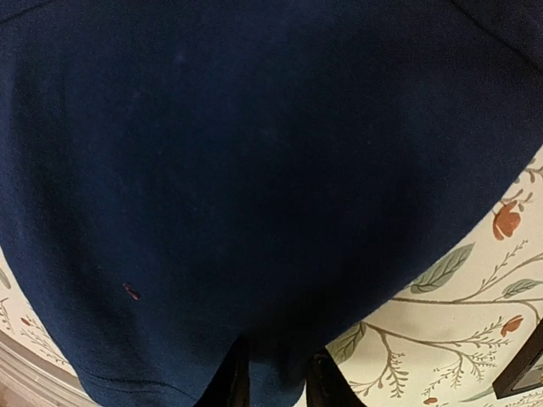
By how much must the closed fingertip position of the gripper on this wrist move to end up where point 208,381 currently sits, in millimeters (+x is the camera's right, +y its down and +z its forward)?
(-28, 21, 8)

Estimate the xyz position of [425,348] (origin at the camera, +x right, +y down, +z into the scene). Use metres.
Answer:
(0.058, 0.056, 0.090)

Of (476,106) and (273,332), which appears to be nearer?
(476,106)

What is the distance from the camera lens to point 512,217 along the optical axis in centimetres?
6.8

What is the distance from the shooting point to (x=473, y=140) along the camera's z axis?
0.061 metres

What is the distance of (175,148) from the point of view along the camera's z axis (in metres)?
0.069

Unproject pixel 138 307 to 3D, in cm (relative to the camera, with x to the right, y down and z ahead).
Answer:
(-4.8, 3.8, 9.1)

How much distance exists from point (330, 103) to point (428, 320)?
79 millimetres

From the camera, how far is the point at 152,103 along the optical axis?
6.5 cm

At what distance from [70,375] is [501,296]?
0.231 meters

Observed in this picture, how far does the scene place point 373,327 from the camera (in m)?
0.087

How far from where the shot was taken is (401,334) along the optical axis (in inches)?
3.45

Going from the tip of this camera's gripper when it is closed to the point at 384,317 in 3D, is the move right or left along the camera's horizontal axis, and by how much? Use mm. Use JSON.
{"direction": "right", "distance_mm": 35}

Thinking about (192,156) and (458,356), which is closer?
(192,156)

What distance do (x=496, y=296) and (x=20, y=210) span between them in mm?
169

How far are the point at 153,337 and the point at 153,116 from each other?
0.081 meters

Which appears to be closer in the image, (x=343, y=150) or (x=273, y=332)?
(x=343, y=150)

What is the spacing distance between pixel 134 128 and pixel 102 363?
0.326ft

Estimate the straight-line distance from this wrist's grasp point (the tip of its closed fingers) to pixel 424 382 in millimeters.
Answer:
72

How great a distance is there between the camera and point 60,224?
7.7 centimetres

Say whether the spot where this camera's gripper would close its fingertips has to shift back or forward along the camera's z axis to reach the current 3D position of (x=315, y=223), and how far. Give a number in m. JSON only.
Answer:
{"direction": "back", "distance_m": 0.020}

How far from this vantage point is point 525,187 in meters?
0.064

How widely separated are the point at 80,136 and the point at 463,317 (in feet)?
0.457

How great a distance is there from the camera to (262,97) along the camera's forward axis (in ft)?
0.206

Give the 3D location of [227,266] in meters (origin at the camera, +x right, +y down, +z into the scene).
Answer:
(-0.013, 0.018, 0.080)
